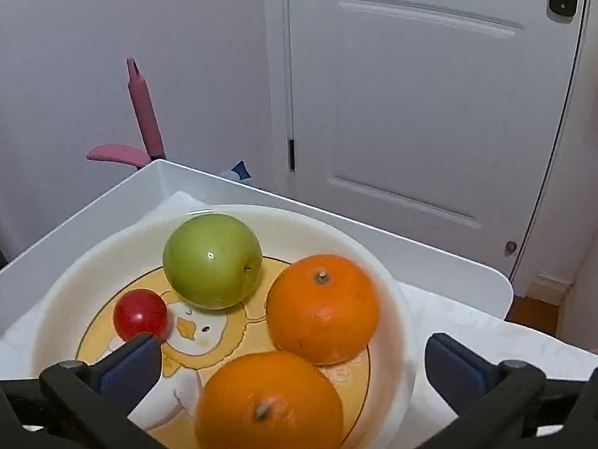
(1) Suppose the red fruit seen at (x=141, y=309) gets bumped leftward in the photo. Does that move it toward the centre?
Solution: no
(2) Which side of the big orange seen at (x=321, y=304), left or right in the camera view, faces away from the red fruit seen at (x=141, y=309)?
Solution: right
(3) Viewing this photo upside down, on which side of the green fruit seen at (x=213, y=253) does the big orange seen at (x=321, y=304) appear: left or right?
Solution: left
